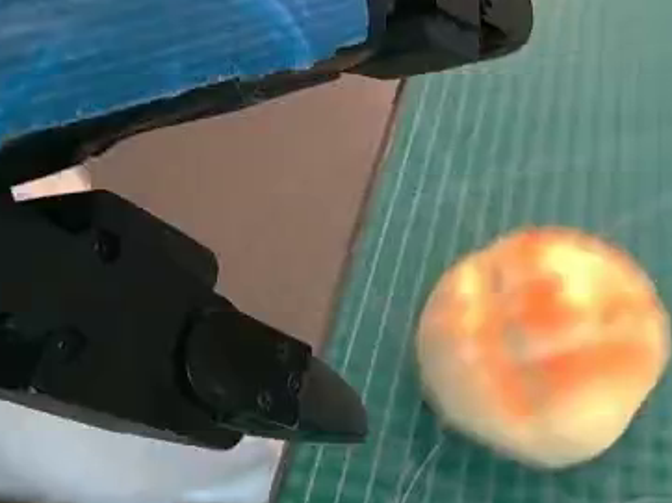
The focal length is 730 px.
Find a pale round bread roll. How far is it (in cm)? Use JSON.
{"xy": [542, 331], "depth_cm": 21.6}
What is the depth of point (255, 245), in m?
0.31
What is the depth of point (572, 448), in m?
0.21
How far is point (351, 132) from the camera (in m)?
0.34
